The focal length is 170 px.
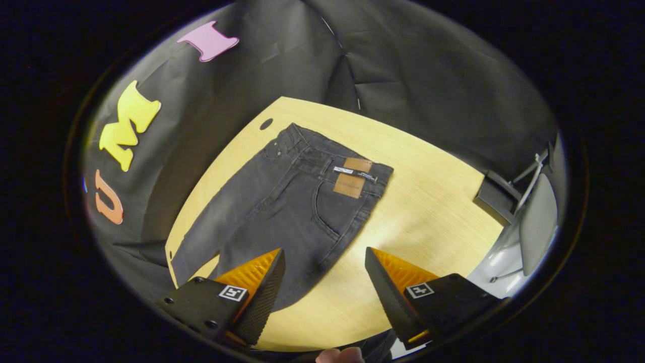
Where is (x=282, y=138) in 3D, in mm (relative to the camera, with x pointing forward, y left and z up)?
(364, 97, 128)

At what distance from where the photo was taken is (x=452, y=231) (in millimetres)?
152

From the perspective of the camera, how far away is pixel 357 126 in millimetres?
304

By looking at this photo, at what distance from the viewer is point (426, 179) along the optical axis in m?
0.200

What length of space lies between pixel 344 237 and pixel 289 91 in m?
0.674

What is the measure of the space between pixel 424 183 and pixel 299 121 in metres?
0.350

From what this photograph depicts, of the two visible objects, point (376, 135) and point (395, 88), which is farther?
point (395, 88)

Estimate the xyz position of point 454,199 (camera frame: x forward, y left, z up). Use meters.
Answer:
(0.167, -0.182, -0.022)

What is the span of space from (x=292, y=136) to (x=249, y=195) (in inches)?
6.98

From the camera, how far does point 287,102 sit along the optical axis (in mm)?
508

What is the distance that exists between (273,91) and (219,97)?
226 millimetres

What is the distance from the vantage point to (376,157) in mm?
253

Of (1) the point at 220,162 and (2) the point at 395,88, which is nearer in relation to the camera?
(1) the point at 220,162

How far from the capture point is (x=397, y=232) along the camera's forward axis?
0.186m

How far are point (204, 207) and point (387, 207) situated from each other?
53.2cm

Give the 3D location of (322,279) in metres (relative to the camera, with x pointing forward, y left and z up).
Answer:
(0.193, 0.001, -0.149)

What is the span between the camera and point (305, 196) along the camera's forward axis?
25.6 centimetres

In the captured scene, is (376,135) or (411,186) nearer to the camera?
(411,186)

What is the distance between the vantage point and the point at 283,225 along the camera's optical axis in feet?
0.826

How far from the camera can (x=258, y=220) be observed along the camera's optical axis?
279mm

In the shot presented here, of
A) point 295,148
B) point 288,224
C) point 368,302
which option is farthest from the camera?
point 295,148

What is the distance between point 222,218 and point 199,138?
393 mm

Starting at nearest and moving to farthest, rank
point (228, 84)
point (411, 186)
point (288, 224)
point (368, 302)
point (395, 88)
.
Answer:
point (368, 302), point (411, 186), point (288, 224), point (228, 84), point (395, 88)
